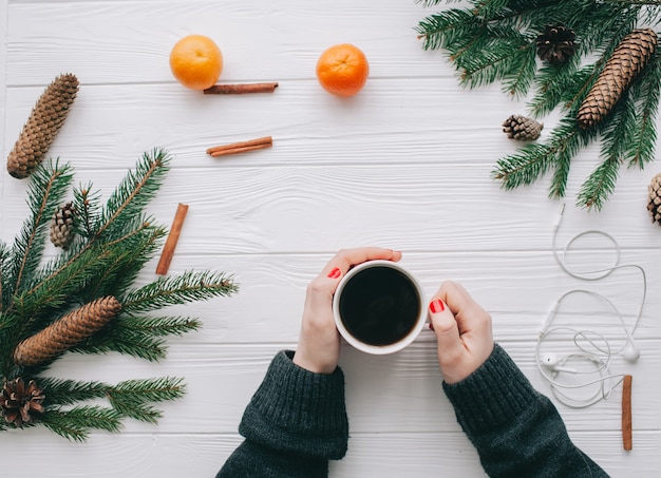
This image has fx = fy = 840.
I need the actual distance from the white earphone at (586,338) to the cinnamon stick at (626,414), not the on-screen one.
I'd say 0.094 metres.
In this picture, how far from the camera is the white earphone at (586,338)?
Roughly 0.945 metres.
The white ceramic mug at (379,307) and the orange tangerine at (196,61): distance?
Roughly 0.333 metres in a straight line.
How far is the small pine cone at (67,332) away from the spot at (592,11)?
Looks like 0.677 metres.
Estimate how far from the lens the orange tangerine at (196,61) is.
It's 0.919 metres away.
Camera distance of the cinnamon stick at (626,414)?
The camera is 0.938 metres from the cinnamon stick at (626,414).
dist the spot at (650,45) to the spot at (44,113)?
Roughly 0.675 metres in a straight line.
